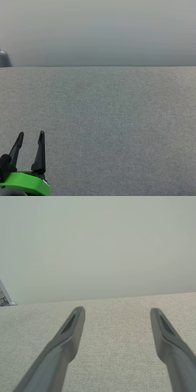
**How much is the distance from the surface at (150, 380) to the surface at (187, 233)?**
The distance is about 50.5cm.

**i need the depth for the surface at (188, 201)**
Around 49.2cm.

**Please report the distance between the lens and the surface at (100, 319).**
Around 39.0cm.

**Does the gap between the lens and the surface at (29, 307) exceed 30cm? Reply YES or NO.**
YES

